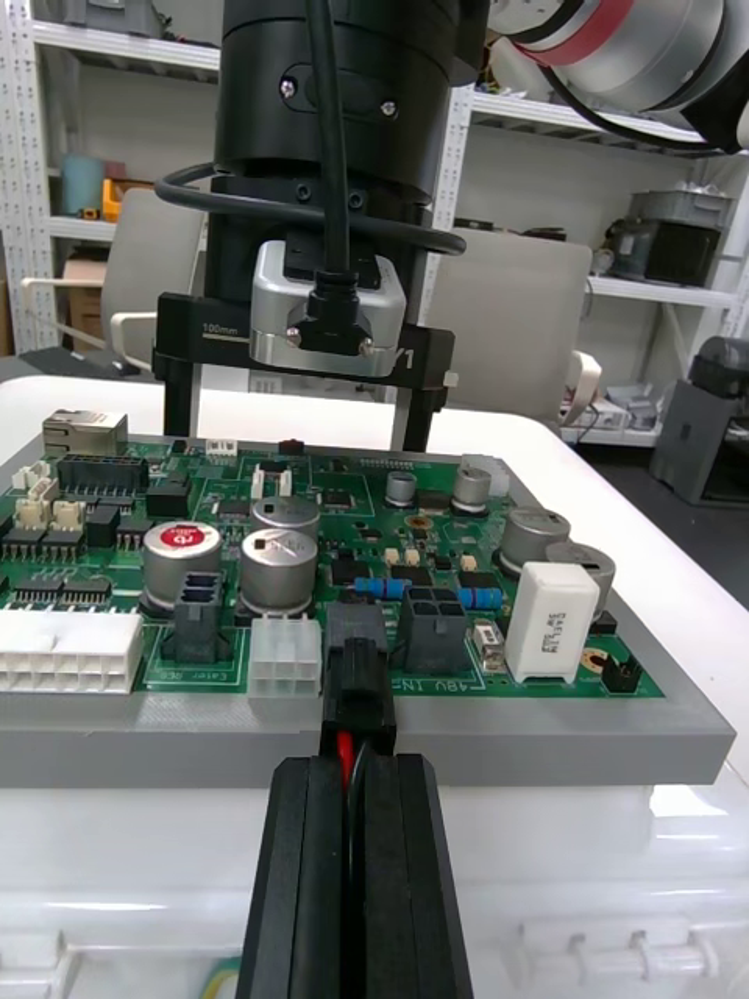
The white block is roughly 1.6 centimetres across.
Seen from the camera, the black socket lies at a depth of 13.0 centimetres.
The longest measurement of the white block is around 2.6 centimetres.
